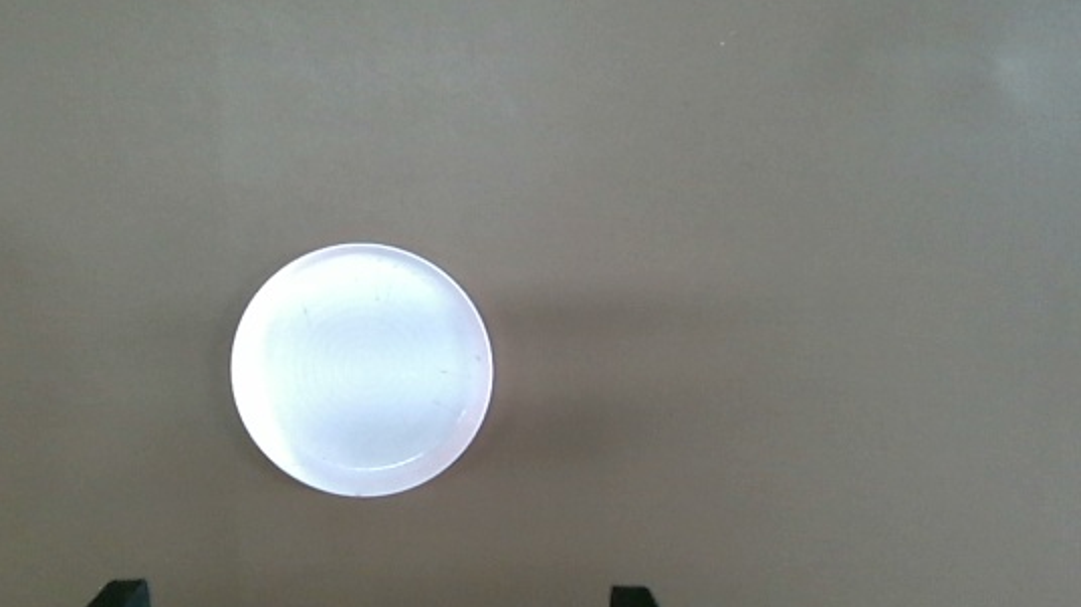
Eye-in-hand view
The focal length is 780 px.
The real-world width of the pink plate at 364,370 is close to one hundred eighty-six millimetres.
